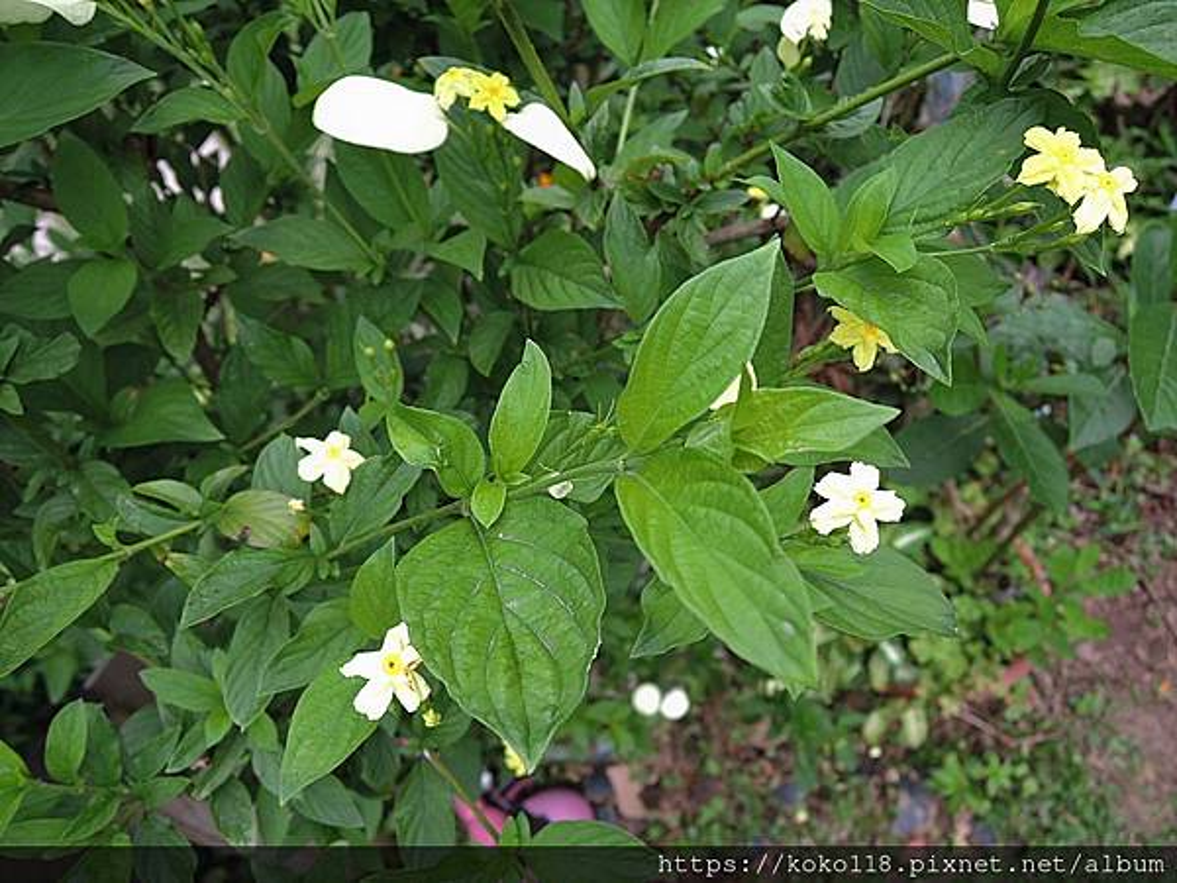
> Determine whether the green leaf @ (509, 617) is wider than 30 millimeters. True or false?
true
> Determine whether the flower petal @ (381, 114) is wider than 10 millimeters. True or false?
true
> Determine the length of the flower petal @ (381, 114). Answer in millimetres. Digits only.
50
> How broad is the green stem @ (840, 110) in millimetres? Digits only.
5
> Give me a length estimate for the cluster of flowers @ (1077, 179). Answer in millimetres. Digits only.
42
